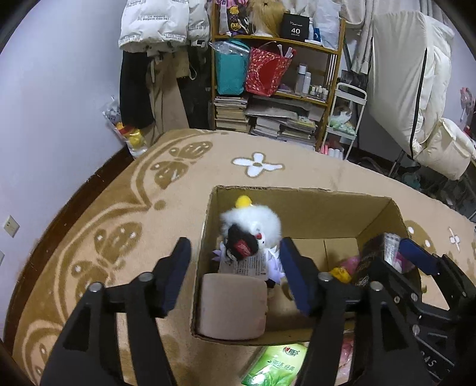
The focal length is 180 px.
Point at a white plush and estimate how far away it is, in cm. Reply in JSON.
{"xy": [255, 219], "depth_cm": 17.7}
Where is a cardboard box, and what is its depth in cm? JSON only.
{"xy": [329, 225], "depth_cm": 23.6}
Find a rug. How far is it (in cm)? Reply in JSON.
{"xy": [156, 202], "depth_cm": 32.5}
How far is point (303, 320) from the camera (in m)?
0.185
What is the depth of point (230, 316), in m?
0.106
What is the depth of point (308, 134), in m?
1.057
